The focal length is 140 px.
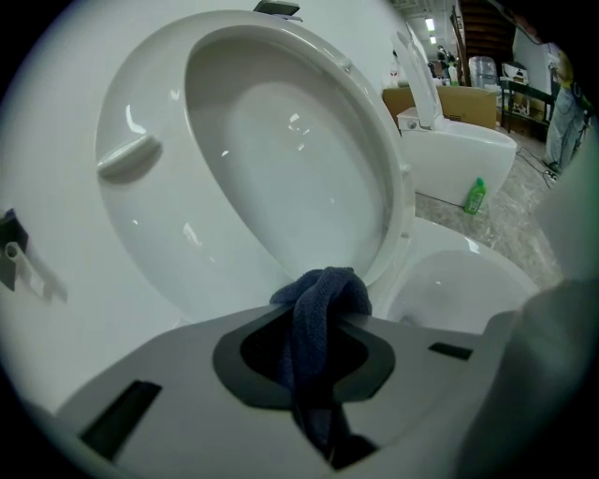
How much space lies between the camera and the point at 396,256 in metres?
0.21

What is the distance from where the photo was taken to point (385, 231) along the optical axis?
0.779ft

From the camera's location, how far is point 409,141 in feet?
1.90

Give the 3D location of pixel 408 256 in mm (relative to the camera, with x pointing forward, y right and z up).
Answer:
(201, 184, -35)

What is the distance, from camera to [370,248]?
0.23 m

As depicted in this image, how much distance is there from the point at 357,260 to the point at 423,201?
890 millimetres

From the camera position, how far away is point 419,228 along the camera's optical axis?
0.697 ft

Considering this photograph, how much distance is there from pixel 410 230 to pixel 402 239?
0.03 metres

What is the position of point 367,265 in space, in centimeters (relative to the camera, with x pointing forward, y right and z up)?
(21.9, 11.4, -4.8)

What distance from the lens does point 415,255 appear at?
0.20m

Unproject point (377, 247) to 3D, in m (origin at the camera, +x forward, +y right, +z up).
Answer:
(0.229, 0.138, -0.020)

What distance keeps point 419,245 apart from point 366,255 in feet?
0.33

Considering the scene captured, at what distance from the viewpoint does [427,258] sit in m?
0.19

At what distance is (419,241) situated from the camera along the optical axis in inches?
7.99

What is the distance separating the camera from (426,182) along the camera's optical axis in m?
0.67
